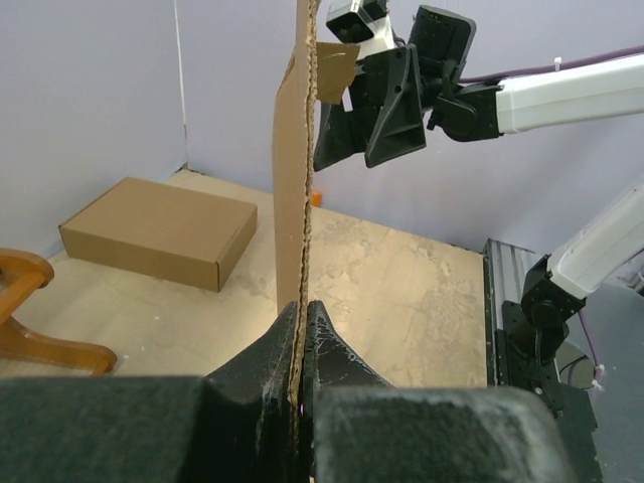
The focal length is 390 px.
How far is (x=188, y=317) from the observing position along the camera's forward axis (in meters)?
0.57

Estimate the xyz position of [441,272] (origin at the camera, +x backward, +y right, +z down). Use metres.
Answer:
(-0.746, 0.217, 0.052)

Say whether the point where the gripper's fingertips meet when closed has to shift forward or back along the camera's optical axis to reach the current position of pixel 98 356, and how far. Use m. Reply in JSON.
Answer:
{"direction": "forward", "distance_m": 0.316}

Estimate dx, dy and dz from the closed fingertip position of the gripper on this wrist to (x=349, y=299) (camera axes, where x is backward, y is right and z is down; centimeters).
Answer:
(-50.5, 4.6, 6.6)

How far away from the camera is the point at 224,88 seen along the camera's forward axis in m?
0.84

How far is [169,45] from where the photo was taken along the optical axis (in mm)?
797

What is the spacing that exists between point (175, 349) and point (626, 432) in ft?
2.00

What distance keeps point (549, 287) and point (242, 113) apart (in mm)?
691

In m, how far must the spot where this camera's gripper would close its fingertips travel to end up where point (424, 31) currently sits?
0.41

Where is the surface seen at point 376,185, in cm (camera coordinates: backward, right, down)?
(-86.1, 10.9, -13.0)

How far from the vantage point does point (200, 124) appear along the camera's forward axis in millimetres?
910

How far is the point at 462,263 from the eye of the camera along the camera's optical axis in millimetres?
781

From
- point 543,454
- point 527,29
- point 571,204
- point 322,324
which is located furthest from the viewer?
point 571,204

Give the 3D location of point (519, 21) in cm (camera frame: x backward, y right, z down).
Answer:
(-63.1, 31.4, -36.4)

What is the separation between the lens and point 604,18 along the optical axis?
60.1 centimetres

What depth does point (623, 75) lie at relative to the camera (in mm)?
381

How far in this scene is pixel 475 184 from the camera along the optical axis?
0.80 metres

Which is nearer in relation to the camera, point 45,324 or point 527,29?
point 45,324

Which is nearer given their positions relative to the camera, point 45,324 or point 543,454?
point 543,454

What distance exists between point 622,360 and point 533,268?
0.749ft

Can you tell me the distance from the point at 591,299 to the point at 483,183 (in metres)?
0.30

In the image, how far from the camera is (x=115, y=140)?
0.72m

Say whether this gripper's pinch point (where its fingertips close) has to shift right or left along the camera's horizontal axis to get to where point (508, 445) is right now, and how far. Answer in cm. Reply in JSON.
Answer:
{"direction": "right", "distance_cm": 2.2}

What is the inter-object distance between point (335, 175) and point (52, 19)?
1.801 feet

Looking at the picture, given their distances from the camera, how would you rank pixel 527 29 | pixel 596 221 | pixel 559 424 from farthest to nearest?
pixel 527 29 → pixel 559 424 → pixel 596 221

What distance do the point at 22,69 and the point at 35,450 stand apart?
2.267ft

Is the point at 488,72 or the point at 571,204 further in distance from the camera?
the point at 571,204
